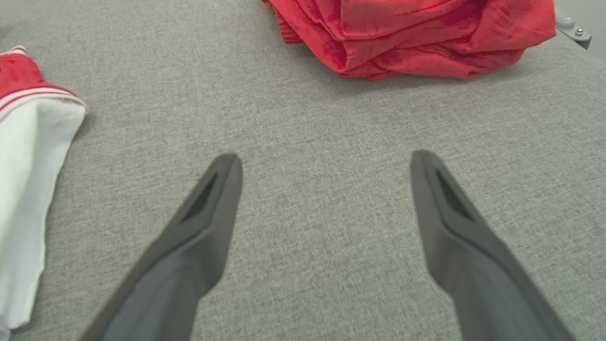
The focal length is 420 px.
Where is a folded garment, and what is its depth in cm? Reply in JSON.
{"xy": [397, 8], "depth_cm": 21.1}
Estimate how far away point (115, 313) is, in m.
0.07
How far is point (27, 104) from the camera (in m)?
0.20
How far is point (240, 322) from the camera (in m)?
0.16
